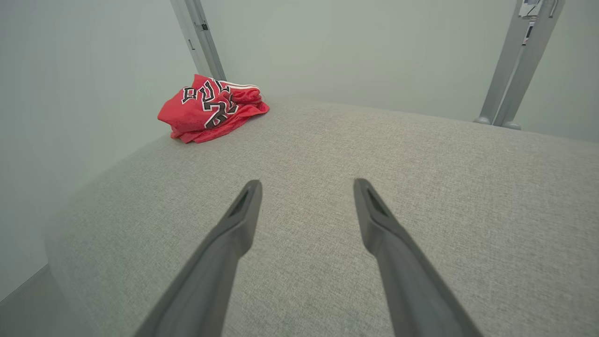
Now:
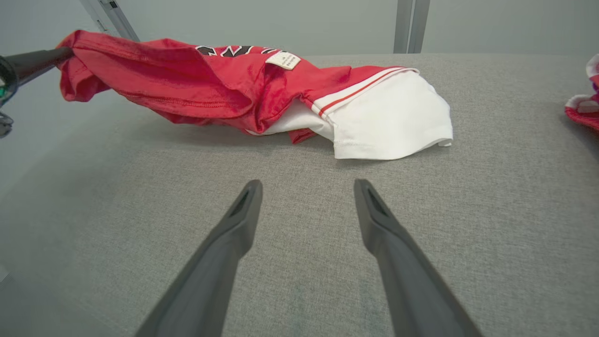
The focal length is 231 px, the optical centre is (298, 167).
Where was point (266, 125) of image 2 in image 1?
hidden
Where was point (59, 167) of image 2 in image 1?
[128, 185]
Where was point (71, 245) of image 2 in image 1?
[123, 287]
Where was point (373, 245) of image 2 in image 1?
on the gripper
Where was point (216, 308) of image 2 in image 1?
on the gripper
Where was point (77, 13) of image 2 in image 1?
[172, 31]
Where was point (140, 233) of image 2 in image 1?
hidden
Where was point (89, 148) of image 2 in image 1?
[160, 172]
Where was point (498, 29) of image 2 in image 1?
out of view
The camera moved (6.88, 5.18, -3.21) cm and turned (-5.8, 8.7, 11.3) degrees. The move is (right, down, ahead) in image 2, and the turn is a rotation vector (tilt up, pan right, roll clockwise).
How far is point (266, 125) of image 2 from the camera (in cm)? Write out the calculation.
Match in image 1: hidden, so can't triangulate
Depth ≈ 24.2 cm
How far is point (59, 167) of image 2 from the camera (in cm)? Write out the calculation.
Match in image 1: (128, 185)
Lens distortion: too large to triangulate
Depth ≈ 34.9 cm
